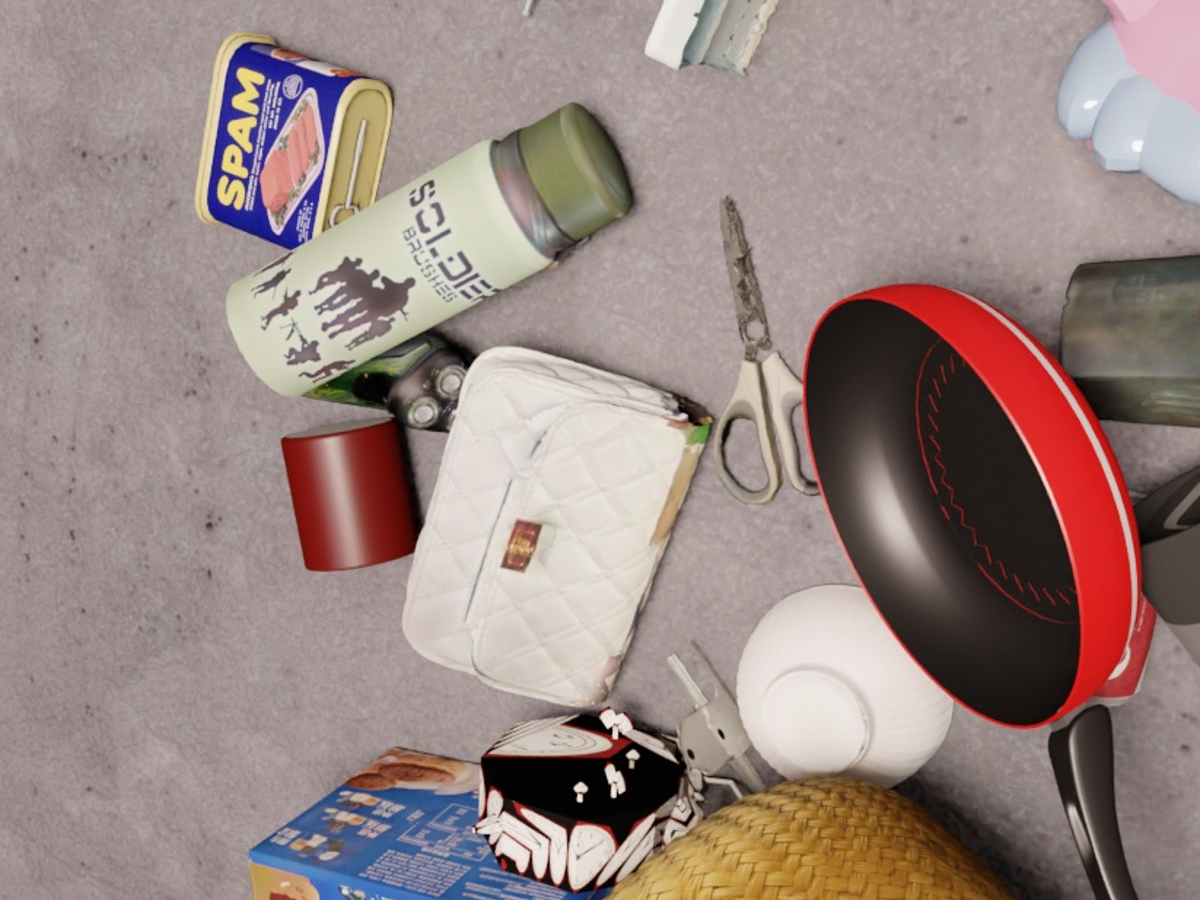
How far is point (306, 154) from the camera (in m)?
0.776
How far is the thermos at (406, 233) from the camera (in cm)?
74.8
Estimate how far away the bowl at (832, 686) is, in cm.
71.8
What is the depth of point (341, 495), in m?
0.809
